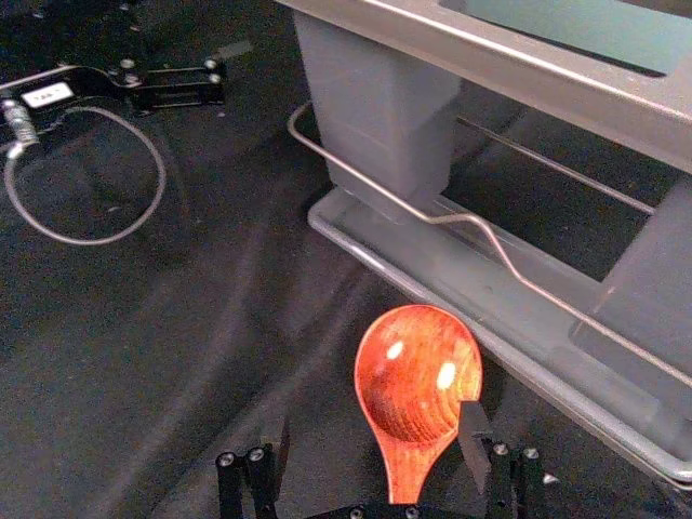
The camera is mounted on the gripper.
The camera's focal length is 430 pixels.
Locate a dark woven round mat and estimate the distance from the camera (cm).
I don't see any dark woven round mat in this image.

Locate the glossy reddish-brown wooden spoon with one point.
(416, 378)

